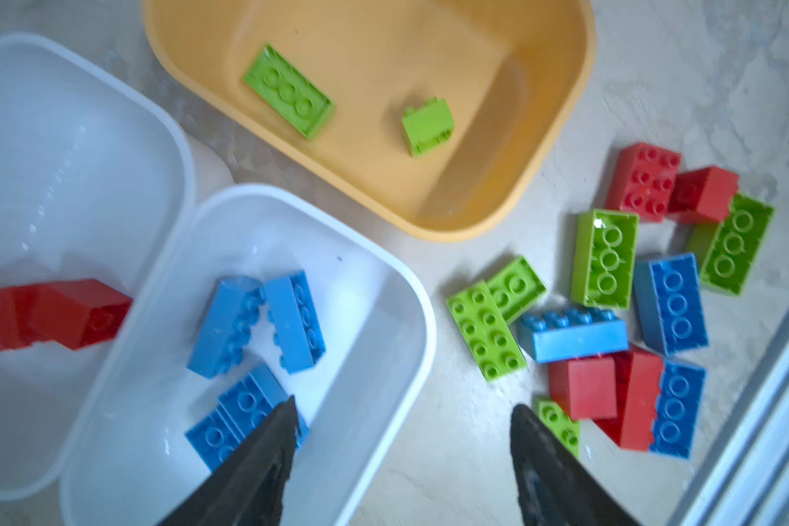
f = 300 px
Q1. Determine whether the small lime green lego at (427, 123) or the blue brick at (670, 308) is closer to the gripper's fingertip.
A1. the small lime green lego

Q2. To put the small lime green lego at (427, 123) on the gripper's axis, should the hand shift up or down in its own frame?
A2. up

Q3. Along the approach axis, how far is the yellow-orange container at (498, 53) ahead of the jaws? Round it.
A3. ~8 inches

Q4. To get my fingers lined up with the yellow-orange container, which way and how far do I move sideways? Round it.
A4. 3 inches to the right

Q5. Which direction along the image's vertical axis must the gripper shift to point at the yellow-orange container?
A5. up

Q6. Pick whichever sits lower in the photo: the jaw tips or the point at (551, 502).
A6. the point at (551, 502)

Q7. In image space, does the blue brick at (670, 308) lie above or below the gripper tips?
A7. above

